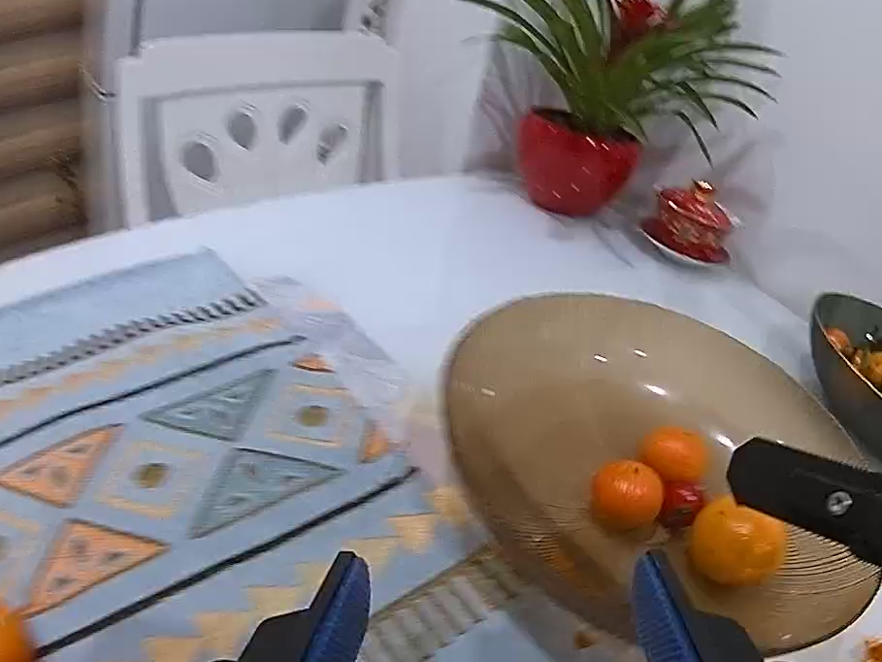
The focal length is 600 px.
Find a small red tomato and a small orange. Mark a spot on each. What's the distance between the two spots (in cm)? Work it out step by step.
Small red tomato: pixel (682, 497), depth ≈ 34.4 cm
Small orange: pixel (629, 492), depth ≈ 32.6 cm
Offset across the image ≈ 3.8 cm
Depth offset = 34.4 - 32.6 = 1.8 cm
Total distance = √(offset across the image² + depth offset²) = √(3.8² + 1.8²) = 4.2 cm
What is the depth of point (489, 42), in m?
0.640
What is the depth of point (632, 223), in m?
0.754
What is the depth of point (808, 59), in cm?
54.3
